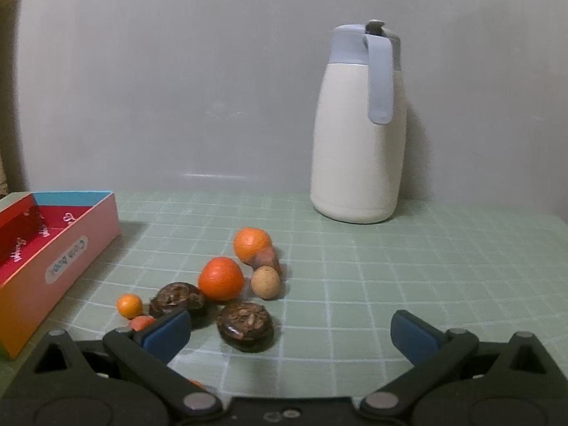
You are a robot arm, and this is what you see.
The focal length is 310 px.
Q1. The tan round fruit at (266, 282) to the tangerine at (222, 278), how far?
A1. ~0.038 m.

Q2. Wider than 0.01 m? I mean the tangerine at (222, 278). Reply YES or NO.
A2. YES.

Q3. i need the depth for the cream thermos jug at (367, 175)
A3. ~0.373 m.

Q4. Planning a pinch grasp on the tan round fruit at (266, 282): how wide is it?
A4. ~0.027 m.

